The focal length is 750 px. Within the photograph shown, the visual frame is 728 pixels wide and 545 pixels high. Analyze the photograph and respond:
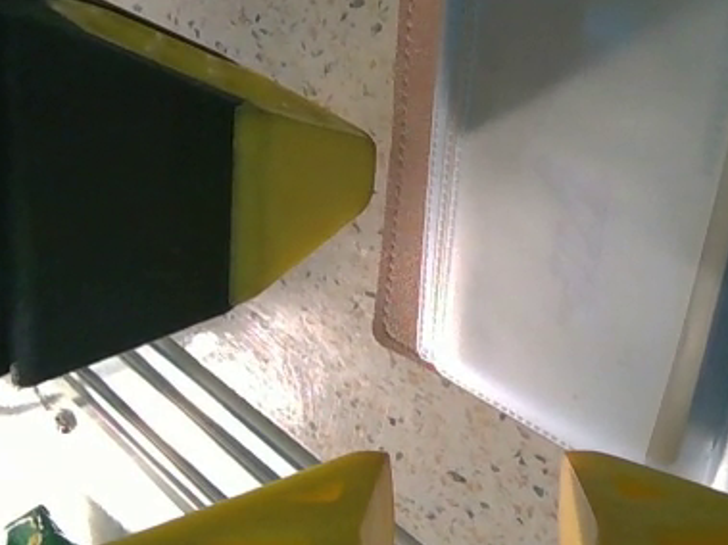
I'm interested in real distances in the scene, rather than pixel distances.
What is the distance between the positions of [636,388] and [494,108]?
0.058 m

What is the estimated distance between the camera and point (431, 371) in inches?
7.34

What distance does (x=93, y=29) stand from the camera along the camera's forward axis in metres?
0.120

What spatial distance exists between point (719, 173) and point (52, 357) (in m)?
0.109

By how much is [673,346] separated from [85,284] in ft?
0.316

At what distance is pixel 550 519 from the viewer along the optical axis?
0.175m

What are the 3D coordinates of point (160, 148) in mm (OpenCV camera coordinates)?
(-30, -19, 117)

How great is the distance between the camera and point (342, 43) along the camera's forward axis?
0.570 feet

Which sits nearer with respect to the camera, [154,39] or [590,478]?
[590,478]

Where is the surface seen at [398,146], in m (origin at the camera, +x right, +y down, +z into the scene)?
(0.008, -0.029, 0.170)

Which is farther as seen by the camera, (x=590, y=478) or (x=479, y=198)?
(x=479, y=198)

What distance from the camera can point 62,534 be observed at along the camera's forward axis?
375 mm

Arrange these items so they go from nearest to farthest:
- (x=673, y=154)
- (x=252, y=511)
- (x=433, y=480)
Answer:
(x=252, y=511), (x=673, y=154), (x=433, y=480)

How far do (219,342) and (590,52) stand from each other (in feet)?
0.546

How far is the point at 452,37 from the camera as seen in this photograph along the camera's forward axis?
14.4cm

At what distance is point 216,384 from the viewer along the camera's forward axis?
0.262 m

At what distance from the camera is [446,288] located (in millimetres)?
165

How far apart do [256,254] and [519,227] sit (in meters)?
0.050

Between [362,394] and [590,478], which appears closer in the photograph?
[590,478]

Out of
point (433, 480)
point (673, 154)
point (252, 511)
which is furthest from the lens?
point (433, 480)

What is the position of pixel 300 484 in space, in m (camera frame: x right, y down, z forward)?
(-0.006, 0.022, 0.084)

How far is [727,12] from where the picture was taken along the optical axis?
0.103 m
